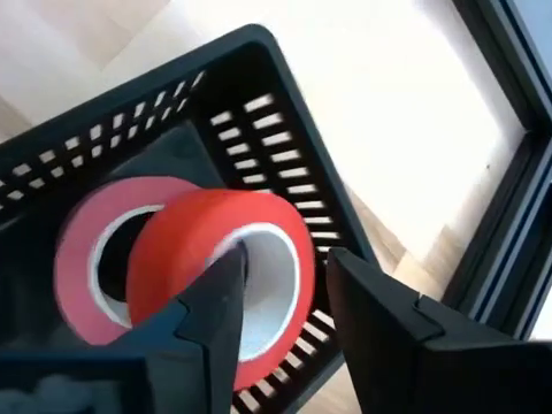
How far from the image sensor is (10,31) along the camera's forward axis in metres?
0.122

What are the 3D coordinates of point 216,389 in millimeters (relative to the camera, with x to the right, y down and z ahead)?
(-11, 33, 68)

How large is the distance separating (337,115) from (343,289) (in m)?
0.123

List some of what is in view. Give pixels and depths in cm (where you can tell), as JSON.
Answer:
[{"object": "black mesh bin", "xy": [238, 104]}, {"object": "red tape roll", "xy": [238, 230], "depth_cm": 11.0}, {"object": "pink roll", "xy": [93, 270], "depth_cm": 11.3}]

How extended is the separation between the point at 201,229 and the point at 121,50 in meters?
0.084

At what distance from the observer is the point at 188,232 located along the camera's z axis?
0.105 metres

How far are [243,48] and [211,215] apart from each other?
4.9 cm

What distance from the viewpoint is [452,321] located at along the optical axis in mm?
66

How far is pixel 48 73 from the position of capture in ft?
0.420

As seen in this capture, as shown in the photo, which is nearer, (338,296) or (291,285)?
(338,296)

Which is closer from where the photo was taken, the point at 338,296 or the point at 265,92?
the point at 338,296

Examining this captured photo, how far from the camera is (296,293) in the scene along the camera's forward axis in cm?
12.3

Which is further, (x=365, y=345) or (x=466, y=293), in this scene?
(x=466, y=293)

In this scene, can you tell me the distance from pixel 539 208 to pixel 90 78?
0.996 ft

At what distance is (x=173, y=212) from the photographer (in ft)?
0.370

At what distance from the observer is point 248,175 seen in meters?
0.153

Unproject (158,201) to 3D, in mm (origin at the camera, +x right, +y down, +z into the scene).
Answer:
(-39, -2, 123)

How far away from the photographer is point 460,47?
241 millimetres
